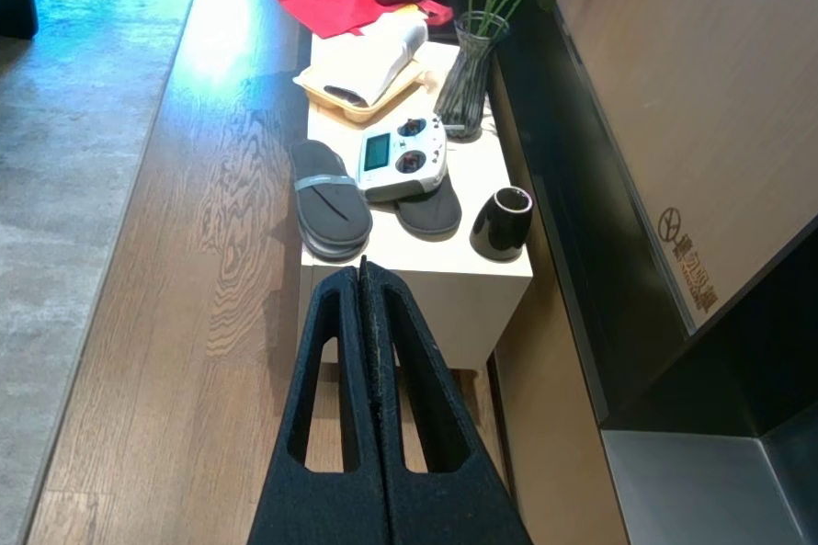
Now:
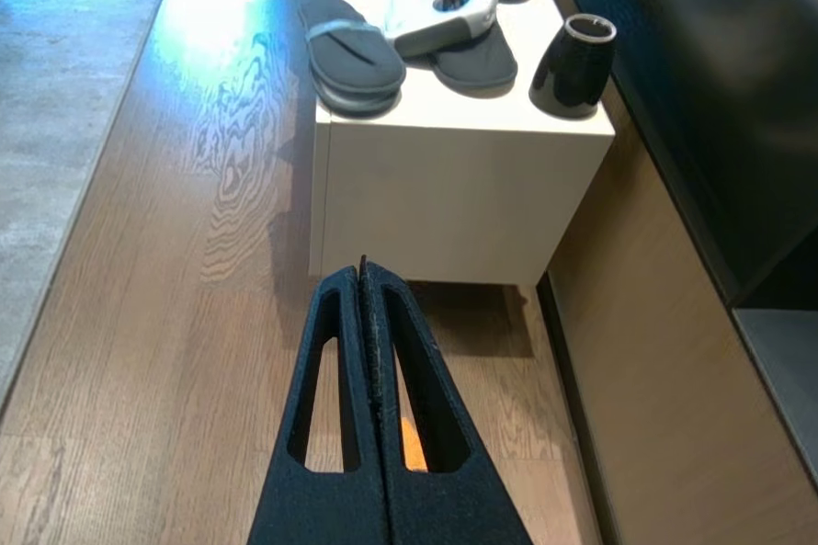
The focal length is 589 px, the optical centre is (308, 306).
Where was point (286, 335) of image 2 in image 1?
[277, 403]
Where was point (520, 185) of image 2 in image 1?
[462, 304]
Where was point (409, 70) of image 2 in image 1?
[376, 218]
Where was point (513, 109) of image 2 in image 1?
[456, 252]
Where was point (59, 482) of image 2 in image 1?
[94, 531]
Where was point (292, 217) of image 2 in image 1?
[284, 296]
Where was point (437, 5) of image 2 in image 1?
[398, 165]
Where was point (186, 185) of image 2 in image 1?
[193, 264]
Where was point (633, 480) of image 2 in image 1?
[543, 539]
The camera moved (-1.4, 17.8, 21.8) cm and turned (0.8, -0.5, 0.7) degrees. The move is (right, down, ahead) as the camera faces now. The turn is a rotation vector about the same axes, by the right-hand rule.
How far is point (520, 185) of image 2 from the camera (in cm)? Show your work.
Same point in image 1: (462, 304)
Lens distortion: small
Without the rotation = (462, 304) rotated by (-0.8, 0.5, -0.7) degrees = (468, 310)
Parallax in y = 310 − 185 = 125 px
Pixels from centre = 310 − 306 = 4 px
Depth = (focal length × move down − pixels from centre × move ahead) / parallax = (589 × 17.8 − 4 × 21.8) / 125 = (10484.2 − 87.2) / 125 = 10397 / 125 = 83.2 cm
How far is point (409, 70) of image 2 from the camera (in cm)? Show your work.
Same point in image 1: (376, 218)
Lens distortion: small
Without the rotation = (376, 218) rotated by (-0.8, 0.5, -0.7) degrees = (380, 225)
Parallax in y = 225 − 70 = 155 px
Pixels from centre = 225 − 306 = -81 px
Depth = (focal length × move down − pixels from centre × move ahead) / parallax = (589 × 17.8 − (-81) × 21.8) / 155 = (10484.2 − (-1765.8)) / 155 = 12250 / 155 = 79.0 cm
